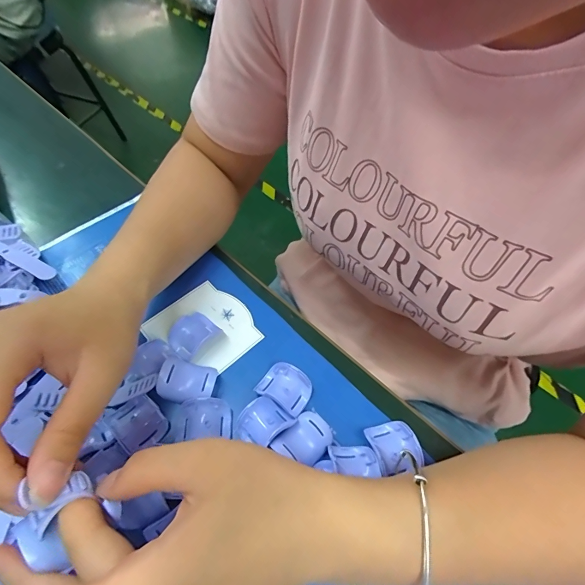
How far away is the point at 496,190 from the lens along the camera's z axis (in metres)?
0.18

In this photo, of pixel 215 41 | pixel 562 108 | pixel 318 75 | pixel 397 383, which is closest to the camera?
pixel 562 108

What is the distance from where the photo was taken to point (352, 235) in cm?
24.4

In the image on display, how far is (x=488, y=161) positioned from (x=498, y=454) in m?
0.17

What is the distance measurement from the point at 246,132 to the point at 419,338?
247mm

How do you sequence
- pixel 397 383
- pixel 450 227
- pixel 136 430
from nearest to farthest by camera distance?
pixel 450 227, pixel 136 430, pixel 397 383

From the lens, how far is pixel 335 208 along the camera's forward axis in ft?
0.80

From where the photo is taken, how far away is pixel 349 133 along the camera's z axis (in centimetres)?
21.5

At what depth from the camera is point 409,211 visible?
0.679 feet

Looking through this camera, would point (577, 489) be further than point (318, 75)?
No

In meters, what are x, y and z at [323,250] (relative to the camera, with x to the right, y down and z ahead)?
(0.024, -0.032, 0.275)

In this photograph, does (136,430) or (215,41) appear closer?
(136,430)

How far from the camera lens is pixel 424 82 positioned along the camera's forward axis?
0.18 meters

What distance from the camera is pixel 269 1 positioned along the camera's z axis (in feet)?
0.72

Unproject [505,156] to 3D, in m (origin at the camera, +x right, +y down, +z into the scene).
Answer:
(0.100, -0.064, 0.168)

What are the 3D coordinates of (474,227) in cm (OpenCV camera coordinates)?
(9.7, -3.4, 19.0)

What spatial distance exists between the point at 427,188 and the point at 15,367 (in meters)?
0.22

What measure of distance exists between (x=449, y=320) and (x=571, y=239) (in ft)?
0.25

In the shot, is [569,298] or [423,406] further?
[423,406]

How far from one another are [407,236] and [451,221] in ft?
0.09

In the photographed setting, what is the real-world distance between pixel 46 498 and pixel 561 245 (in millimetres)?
252

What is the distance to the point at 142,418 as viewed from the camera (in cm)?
25.3

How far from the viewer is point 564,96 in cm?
14.5
